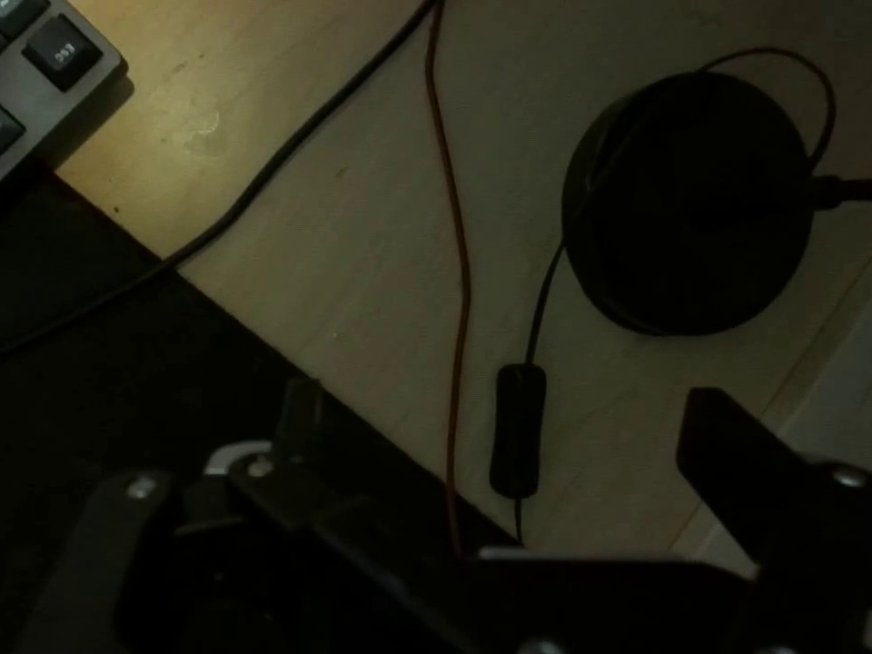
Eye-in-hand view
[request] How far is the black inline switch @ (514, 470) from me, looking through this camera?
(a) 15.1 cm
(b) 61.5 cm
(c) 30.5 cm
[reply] (c) 30.5 cm
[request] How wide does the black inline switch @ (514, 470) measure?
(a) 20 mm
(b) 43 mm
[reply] (a) 20 mm
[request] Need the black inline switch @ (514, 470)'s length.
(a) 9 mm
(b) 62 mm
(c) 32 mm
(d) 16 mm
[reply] (b) 62 mm
